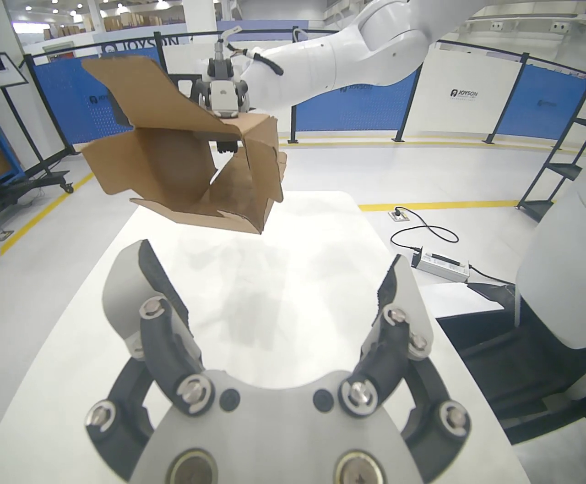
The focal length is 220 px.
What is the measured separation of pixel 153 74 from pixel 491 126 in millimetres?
4499

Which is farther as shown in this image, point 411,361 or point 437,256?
point 437,256

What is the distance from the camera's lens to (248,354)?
295 millimetres

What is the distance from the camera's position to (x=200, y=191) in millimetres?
236

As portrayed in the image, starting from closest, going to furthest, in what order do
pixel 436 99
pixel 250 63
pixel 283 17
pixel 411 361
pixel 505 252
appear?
pixel 411 361 → pixel 250 63 → pixel 505 252 → pixel 436 99 → pixel 283 17

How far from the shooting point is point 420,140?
3083mm

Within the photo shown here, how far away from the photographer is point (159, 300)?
80mm

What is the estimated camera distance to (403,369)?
6.4 centimetres

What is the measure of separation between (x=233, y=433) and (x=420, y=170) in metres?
2.84

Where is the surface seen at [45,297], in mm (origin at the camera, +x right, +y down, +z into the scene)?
(-1235, 268, 1066)

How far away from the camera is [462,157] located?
101.42 inches

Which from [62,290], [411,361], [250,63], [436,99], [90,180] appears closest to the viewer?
[411,361]

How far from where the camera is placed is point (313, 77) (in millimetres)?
340

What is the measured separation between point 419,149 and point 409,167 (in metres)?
0.74

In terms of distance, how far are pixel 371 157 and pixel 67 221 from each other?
3020mm

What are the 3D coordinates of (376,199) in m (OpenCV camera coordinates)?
(0.820, -0.395, 1.846)

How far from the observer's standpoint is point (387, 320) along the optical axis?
0.08m

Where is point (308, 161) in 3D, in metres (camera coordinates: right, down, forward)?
(0.329, -0.967, 2.499)

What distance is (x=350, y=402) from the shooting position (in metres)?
0.05

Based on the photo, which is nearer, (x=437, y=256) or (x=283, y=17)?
(x=437, y=256)

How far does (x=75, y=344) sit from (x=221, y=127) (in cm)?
36.7

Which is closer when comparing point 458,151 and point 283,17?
point 458,151

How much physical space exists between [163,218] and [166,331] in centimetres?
53.6
